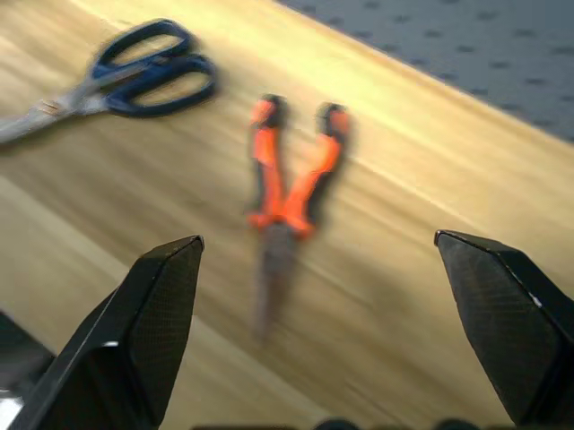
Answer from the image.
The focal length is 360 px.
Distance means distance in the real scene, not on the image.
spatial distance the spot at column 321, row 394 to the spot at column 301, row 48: 22.6 centimeters
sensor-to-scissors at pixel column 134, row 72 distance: 22.2 centimeters
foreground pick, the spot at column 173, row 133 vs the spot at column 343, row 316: the spot at column 343, row 316
